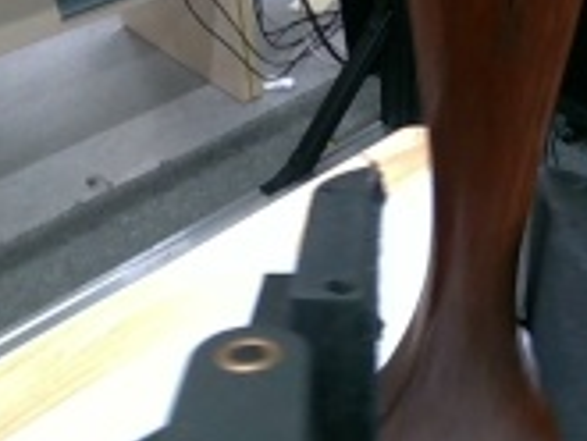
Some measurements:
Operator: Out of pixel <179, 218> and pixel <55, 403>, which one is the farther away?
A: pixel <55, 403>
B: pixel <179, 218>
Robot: B
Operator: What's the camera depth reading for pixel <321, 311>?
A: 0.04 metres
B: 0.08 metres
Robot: B
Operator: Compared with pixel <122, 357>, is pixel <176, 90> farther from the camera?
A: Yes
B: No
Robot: A
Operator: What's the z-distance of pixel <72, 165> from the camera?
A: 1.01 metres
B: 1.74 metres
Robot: B
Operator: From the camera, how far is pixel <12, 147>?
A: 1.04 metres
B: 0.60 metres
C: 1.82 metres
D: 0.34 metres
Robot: C
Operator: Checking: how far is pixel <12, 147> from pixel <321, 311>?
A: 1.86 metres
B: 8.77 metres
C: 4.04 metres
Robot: A
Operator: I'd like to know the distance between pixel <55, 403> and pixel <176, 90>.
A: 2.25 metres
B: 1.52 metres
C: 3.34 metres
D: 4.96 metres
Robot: B
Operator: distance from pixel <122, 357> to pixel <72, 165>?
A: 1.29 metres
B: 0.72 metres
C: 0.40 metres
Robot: A
